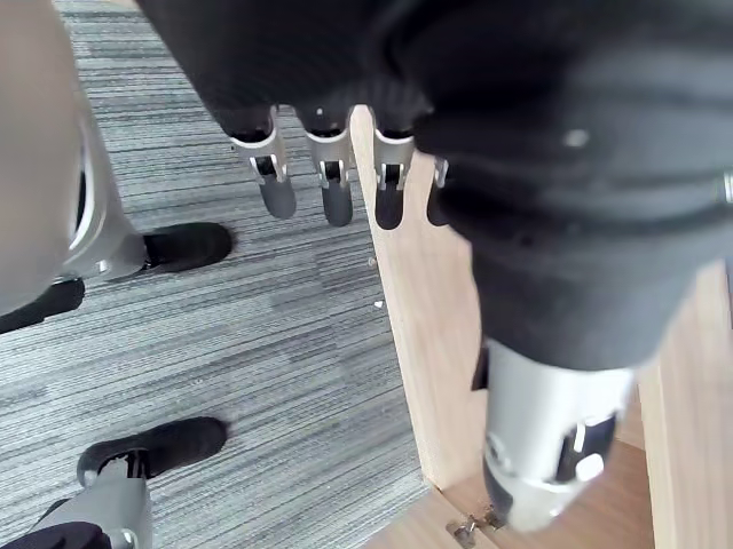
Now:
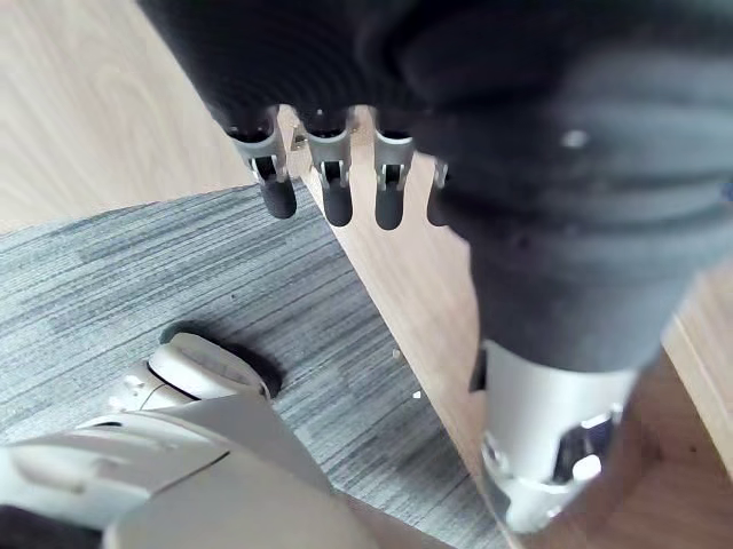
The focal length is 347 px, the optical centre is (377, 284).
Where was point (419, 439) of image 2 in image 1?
[368, 343]
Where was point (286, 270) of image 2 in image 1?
[292, 143]
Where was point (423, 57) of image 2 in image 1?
on the gripper
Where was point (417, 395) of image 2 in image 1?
[378, 304]
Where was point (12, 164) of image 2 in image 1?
out of view
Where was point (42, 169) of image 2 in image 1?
out of view
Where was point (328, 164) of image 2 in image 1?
on the gripper
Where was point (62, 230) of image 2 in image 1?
[78, 15]
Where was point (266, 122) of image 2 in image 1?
on the gripper
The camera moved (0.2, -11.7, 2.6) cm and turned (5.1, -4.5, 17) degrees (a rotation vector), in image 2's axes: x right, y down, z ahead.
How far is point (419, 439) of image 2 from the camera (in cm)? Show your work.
In image 1: (368, 343)
Lens distortion: small
Without the rotation = (368, 343) rotated by (-5.1, 4.5, -17) degrees = (418, 371)
Shift in y = 371 - 439 = -68 px
Pixels from centre = 371 - 284 = 87 px
Depth = (focal length * move down - pixels from centre * move ahead) / shift = (347 * (-11.7) - 87 * 2.6) / (-68) = (-4059.9 - 226.2) / (-68) = -4286.1 / (-68) = 63.0 cm
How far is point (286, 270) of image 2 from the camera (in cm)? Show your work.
In image 1: (292, 143)
Lens distortion: small
Without the rotation = (292, 143) rotated by (-5.1, 4.5, -17) degrees = (291, 205)
Shift in y = 205 - 270 = -65 px
Pixels from centre = 205 - 284 = -79 px
Depth = (focal length * move down - pixels from centre * move ahead) / shift = (347 * (-11.7) - (-79) * 2.6) / (-65) = (-4059.9 - (-205.4)) / (-65) = -3854.5 / (-65) = 59.3 cm
